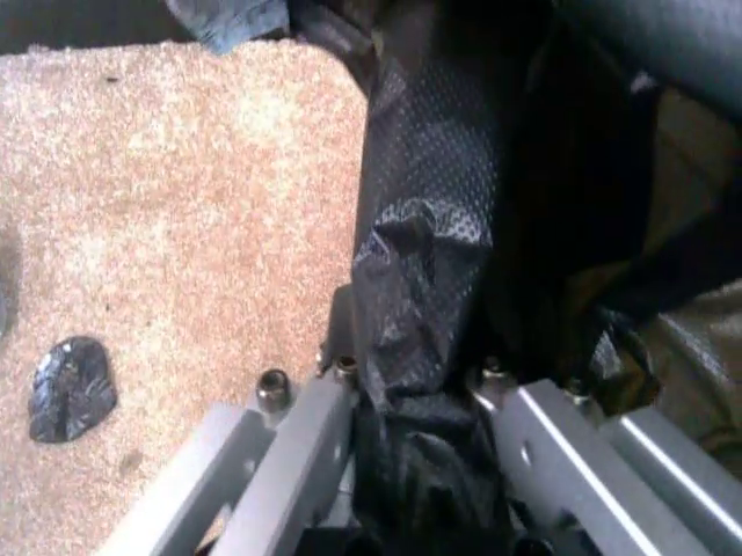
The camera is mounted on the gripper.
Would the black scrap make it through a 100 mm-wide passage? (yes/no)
yes
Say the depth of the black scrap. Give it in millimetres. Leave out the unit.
292
